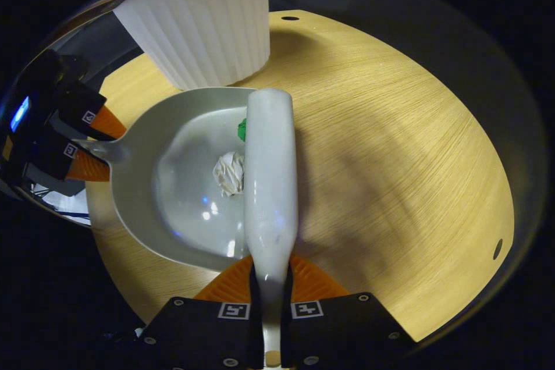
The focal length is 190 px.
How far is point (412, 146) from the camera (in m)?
0.211
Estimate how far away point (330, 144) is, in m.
0.231
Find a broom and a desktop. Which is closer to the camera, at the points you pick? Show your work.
Broom: pixel (270, 174), depth: about 12.1 cm
Desktop: pixel (385, 162), depth: about 21.5 cm
Depths: 12.1 < 21.5
Closer: broom
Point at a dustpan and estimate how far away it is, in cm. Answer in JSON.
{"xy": [175, 192], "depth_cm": 20.8}
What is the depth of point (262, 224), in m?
0.114
